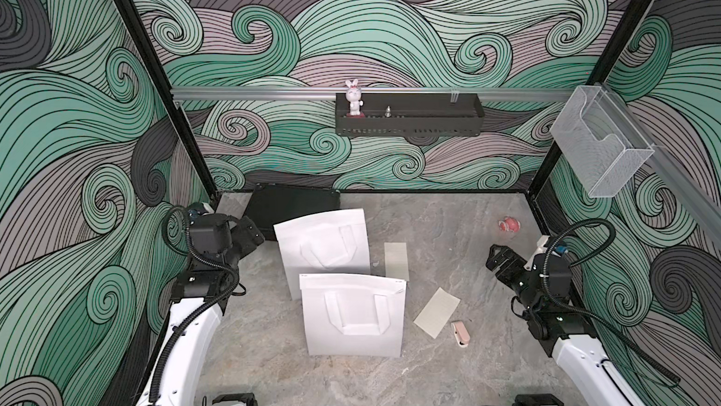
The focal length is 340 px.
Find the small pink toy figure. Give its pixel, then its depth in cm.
(508, 224), 110.7 cm
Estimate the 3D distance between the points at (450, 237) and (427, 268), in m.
0.145
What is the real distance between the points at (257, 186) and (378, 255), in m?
0.484
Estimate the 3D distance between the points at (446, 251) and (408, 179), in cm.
32.0
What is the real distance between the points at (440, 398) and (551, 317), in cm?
35.6
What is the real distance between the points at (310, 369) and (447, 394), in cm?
33.7
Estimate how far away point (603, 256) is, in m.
0.935
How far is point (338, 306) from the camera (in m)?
0.752
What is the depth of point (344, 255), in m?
0.891
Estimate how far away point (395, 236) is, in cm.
111.3
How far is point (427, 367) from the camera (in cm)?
84.4
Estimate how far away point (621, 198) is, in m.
0.869
